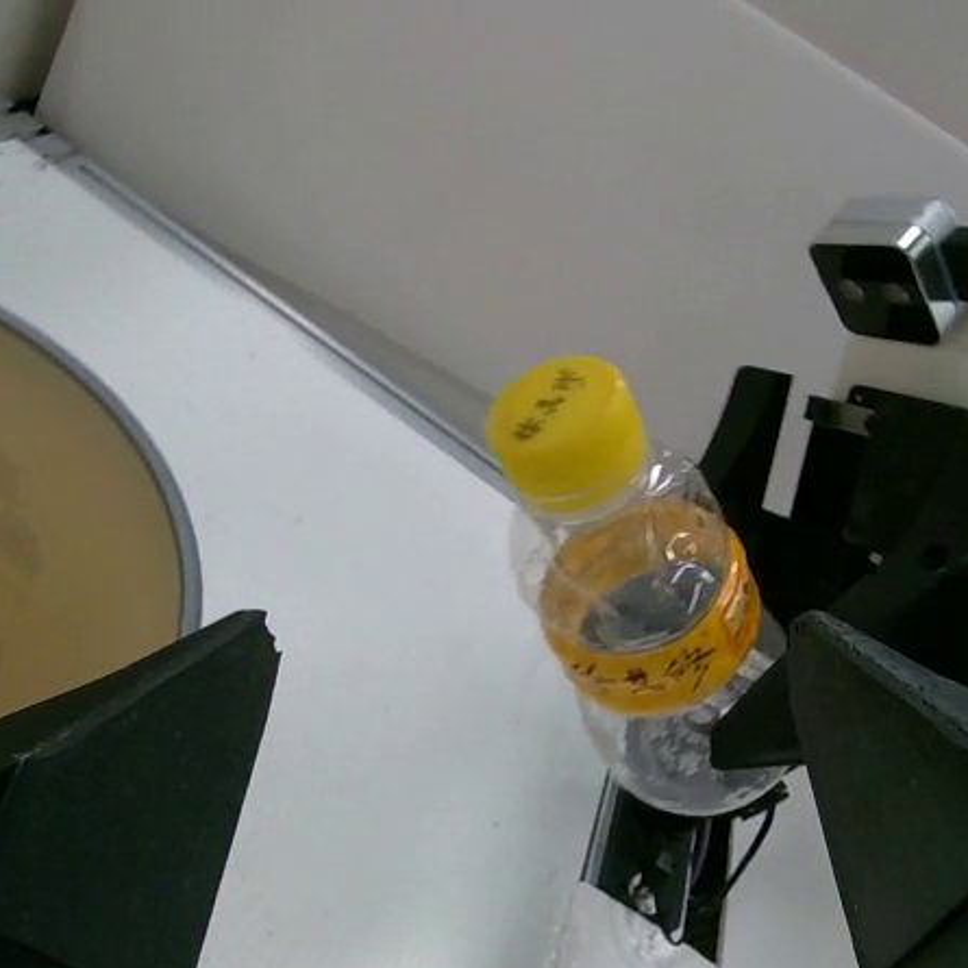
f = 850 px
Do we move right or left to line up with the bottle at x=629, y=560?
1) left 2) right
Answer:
2
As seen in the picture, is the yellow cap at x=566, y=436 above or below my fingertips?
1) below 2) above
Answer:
2
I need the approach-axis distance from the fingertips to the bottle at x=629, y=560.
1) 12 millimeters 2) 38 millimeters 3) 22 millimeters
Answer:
2
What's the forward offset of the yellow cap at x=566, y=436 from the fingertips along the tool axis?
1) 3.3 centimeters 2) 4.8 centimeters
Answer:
2
